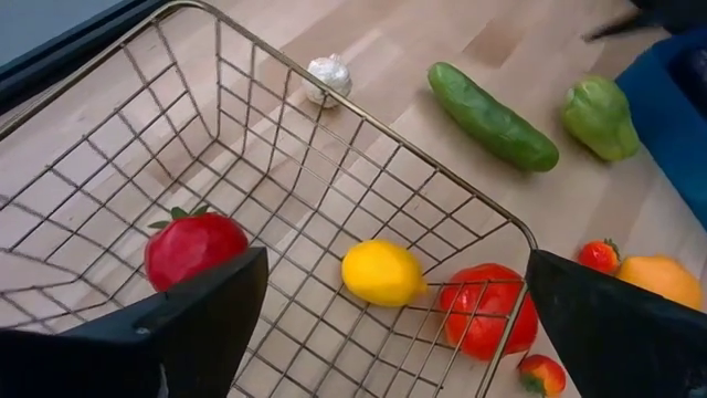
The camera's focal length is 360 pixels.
Relative to the camera, the surface at (567, 140) sits at a depth of 43.0 centimeters.
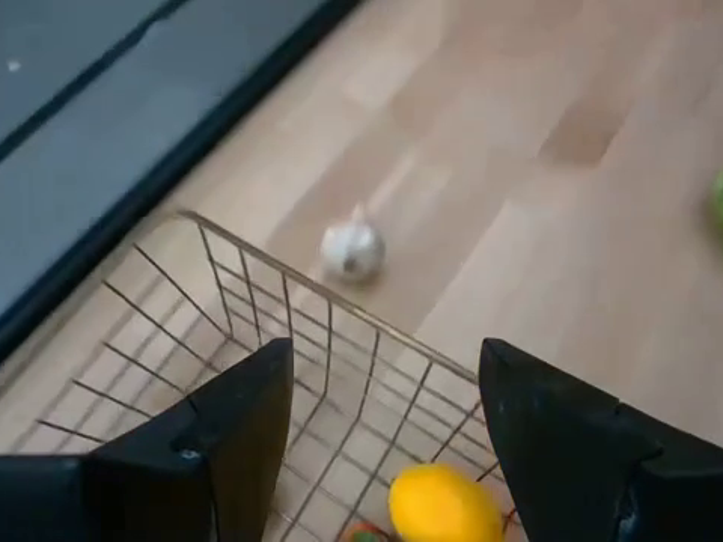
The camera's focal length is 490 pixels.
Relative to the camera, the surface at (481, 125) sits at a depth of 43.4 centimeters.
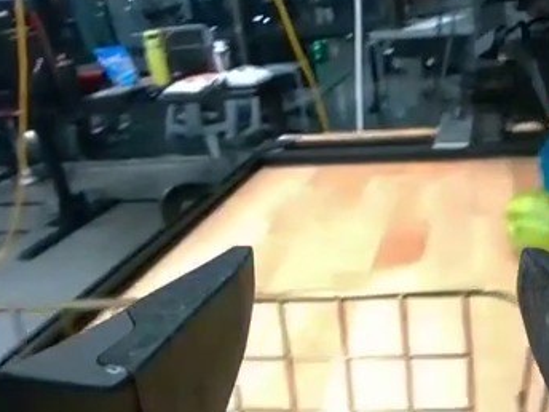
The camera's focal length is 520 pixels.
Relative to the camera, the surface at (16, 58) sits at a depth of 223.4 centimeters.
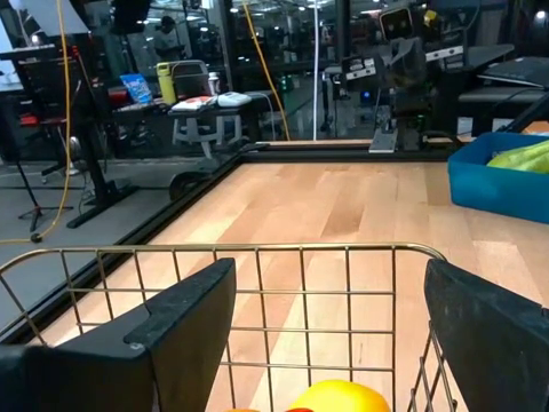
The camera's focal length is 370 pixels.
Relative to the camera, the surface at (533, 195) sits at a depth of 46.0 centimeters.
